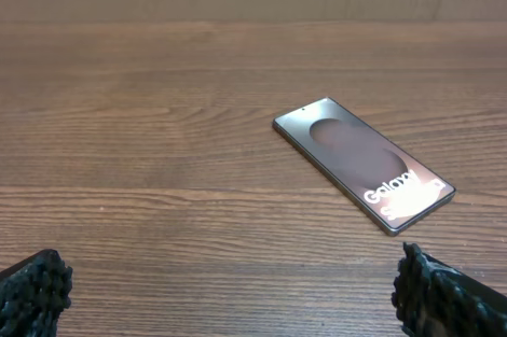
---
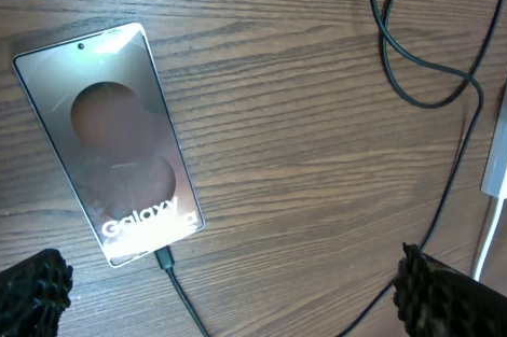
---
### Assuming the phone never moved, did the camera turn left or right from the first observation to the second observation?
Right

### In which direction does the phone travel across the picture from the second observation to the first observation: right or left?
Right

